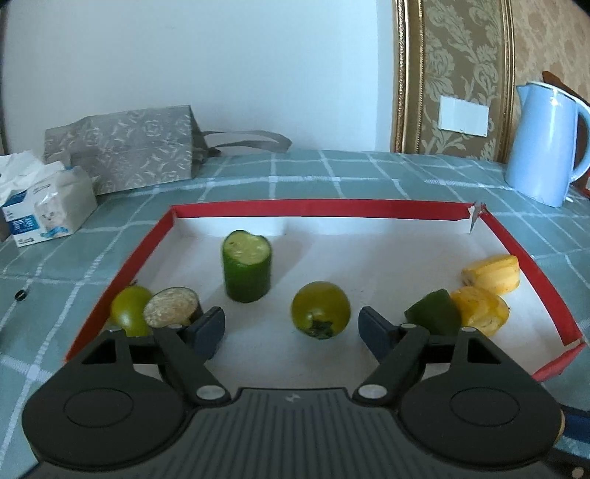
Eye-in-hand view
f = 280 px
Question: How far away does the red tray at <524, 254> sit from the point where this was shot? Give it in cm. Return JSON.
Answer: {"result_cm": 17.3}

Question: If you measured straight from pixel <230, 346> to the red tray at <524, 254> with a ruler, what would you get? Give it in cm. Return JSON.
Answer: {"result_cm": 24.0}

Question: I want to know how far pixel <106, 279> is from the camera. Give it in cm. Return JSON.
Answer: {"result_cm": 20.9}

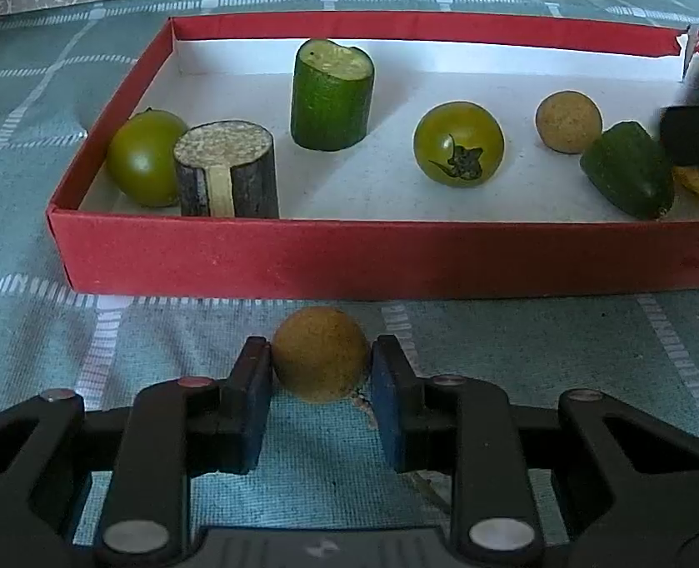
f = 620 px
Question: How far away does the upright cucumber chunk at <332, 96> sit from the point where this was shot? Give it in cm. Return JSON.
Answer: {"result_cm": 24.3}

Question: If you measured straight from the upright cucumber chunk at <332, 96> to the red tray at <461, 250> with a ruler, what would you get? Give it in cm. Return JSON.
Answer: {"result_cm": 9.9}

Question: I want to know how far the red tray at <461, 250> is from the camera. Give it in cm. Return JSON.
Answer: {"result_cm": 18.0}

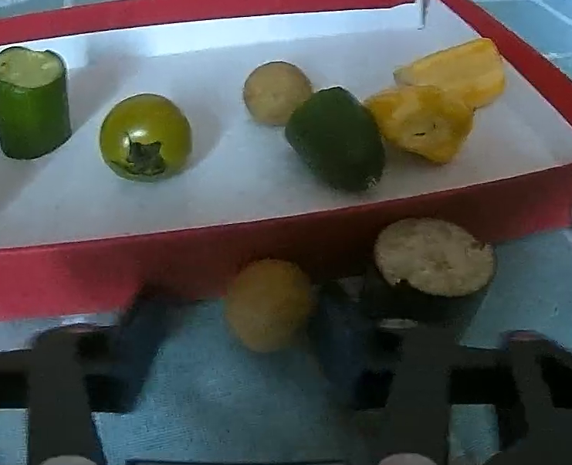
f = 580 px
Question: How far away does the green tomato at <145, 137> sit from the point where this was shot? Give it in cm. Return JSON.
Answer: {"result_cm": 19.8}

Question: If you measured straight from the green tomato at <145, 137> to the brown round fruit at <278, 93> with a ruler, what would you get? Give it in cm. Return JSON.
Answer: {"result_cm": 6.6}

Question: I want to know how far the brown round fruit at <278, 93> is from the camera. Give it in cm. Return JSON.
Answer: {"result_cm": 23.7}

